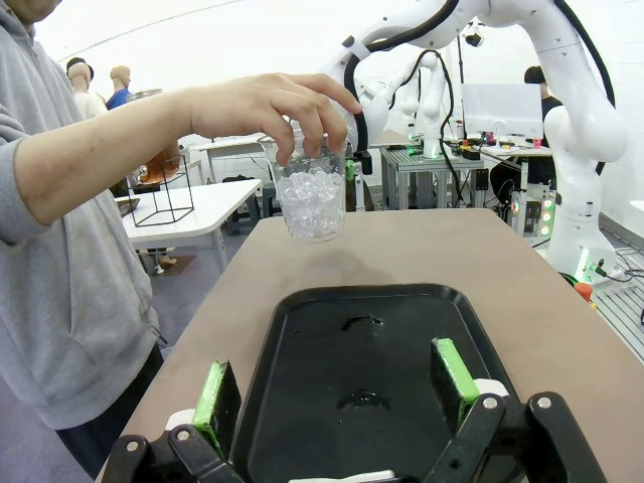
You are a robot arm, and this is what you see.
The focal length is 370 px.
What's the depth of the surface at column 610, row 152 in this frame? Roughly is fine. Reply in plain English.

The distance between the lens and the surface at column 610, row 152 is 541 mm.

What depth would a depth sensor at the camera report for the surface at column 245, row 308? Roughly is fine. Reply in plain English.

In camera coordinates, the surface at column 245, row 308 has a depth of 528 mm.

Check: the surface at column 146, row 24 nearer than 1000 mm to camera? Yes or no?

no

